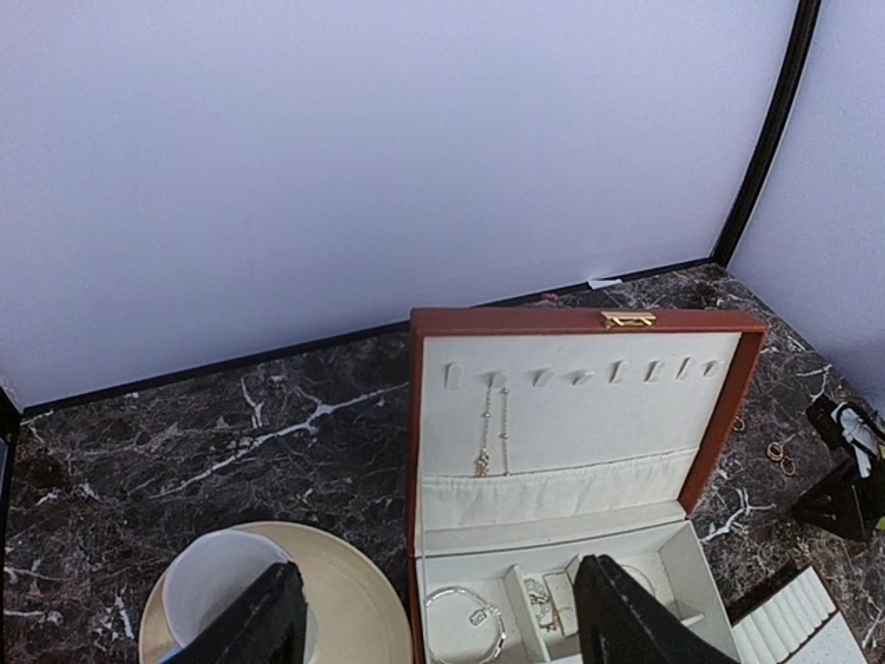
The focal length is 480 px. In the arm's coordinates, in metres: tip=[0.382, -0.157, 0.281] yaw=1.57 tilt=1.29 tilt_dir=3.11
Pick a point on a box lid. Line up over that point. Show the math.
Box lid: pixel (600, 414)
Spot straight below the gripper: below the picture
Offset right in the picture: about 0.116 m
Offset up in the picture: about 0.152 m
Picture right, in the arm's axes = (cos(yaw), sin(yaw)) = (cos(1.57), sin(1.57)) = (0.001, 1.000)
Picture up, in the arm's axes = (-sin(yaw), cos(yaw)) = (-1.000, 0.001)
Move = offset right * picture right + offset up * picture up = 0.116 * (0.001, 1.000) + 0.152 * (-1.000, 0.001) = (-0.152, 0.116) m
Target = tip + move = (0.382, -0.157) + (-0.152, 0.116) = (0.230, -0.041) m
Length of the move = sqrt((-0.152)^2 + 0.116^2) = 0.191 m
Already lined up (within 0.02 m)? 0.191 >= 0.02, so no
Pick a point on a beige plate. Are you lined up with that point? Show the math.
Beige plate: pixel (357, 607)
Spot straight below the gripper: below the picture
Offset right in the picture: about -0.035 m
Offset up in the picture: about 0.071 m
Picture right, in the arm's axes = (cos(yaw), sin(yaw)) = (cos(1.57), sin(1.57)) = (0.001, 1.000)
Picture up, in the arm's axes = (-sin(yaw), cos(yaw)) = (-1.000, 0.001)
Move = offset right * picture right + offset up * picture up = -0.035 * (0.001, 1.000) + 0.071 * (-1.000, 0.001) = (-0.071, -0.035) m
Target = tip + move = (0.382, -0.157) + (-0.071, -0.035) = (0.311, -0.192) m
Length of the move = sqrt((-0.071)^2 + (-0.035)^2) = 0.079 m
Lined up (within 0.02 m)? 0.079 >= 0.02, so no
